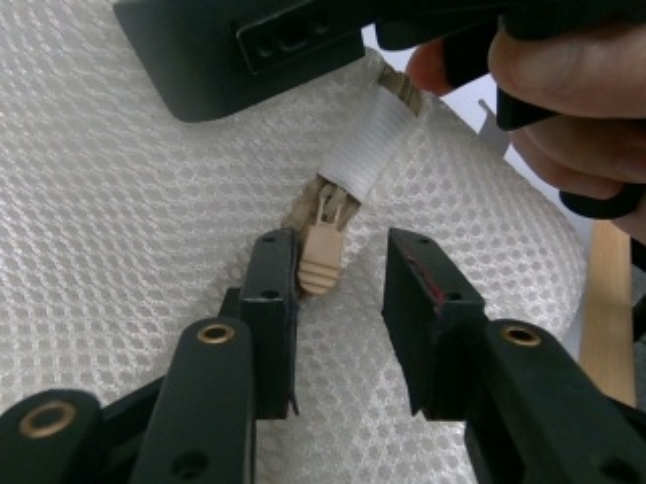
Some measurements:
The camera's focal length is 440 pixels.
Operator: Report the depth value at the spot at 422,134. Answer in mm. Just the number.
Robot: 117
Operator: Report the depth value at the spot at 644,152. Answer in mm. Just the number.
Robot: 99
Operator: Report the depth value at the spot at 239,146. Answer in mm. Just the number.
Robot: 114
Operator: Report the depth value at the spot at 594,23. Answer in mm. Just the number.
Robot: 69
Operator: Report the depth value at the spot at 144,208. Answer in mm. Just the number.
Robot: 113
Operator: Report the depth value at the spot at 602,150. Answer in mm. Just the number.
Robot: 101
